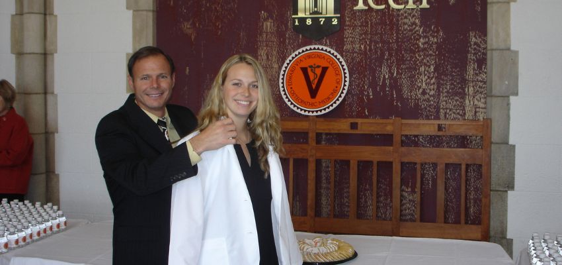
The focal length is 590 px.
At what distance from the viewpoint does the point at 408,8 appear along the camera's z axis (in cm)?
400

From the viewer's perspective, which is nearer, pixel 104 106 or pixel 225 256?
pixel 225 256

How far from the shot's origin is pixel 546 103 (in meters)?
3.75

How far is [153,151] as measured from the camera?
6.25 feet

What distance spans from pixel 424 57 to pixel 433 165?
731 mm

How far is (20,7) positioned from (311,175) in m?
2.57

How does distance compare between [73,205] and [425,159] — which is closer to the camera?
[425,159]

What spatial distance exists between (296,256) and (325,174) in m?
2.23

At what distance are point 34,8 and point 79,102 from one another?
0.77 meters

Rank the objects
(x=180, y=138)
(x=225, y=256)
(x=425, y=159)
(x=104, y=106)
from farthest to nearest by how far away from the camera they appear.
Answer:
(x=104, y=106) → (x=425, y=159) → (x=180, y=138) → (x=225, y=256)

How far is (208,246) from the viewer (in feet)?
5.72

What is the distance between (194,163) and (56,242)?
1.02 m

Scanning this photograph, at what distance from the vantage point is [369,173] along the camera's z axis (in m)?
4.13

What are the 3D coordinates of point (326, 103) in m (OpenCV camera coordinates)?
(0.32, -0.20, 4.12)

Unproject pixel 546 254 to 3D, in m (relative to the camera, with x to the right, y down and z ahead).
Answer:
(0.93, 0.43, 2.09)

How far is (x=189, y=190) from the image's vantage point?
5.64 ft

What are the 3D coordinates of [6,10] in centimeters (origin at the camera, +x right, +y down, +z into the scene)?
(-211, -93, 454)

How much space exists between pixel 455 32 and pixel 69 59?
2863mm

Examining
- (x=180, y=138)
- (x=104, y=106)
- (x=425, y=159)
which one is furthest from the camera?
(x=104, y=106)

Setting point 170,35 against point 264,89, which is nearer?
point 264,89

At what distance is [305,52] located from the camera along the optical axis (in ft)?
13.6

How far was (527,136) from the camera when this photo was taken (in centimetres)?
379

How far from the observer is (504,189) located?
383cm
